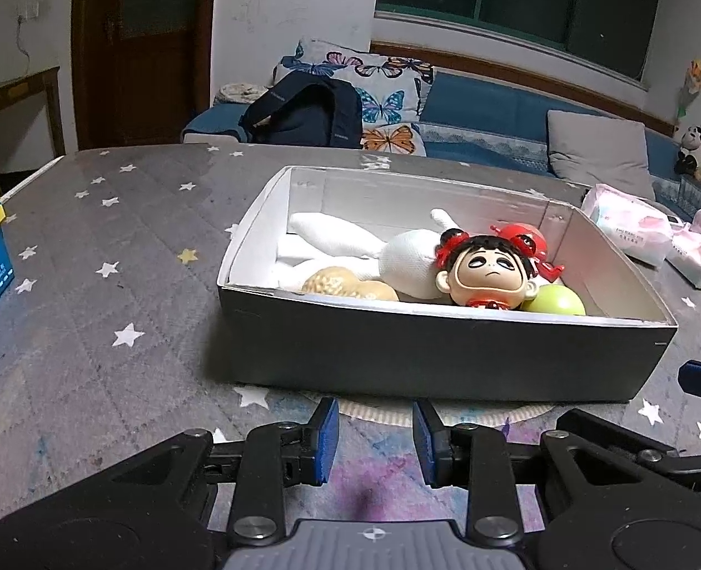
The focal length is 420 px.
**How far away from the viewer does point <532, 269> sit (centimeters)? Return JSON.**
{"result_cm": 26.3}

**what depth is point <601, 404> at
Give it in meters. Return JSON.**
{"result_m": 0.247}

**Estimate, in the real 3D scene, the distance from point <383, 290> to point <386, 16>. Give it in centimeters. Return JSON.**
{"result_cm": 236.4}

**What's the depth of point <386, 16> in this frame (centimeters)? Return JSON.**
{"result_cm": 202.9}

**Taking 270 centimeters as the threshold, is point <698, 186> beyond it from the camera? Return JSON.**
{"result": false}

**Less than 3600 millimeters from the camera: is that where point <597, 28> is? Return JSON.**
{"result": true}

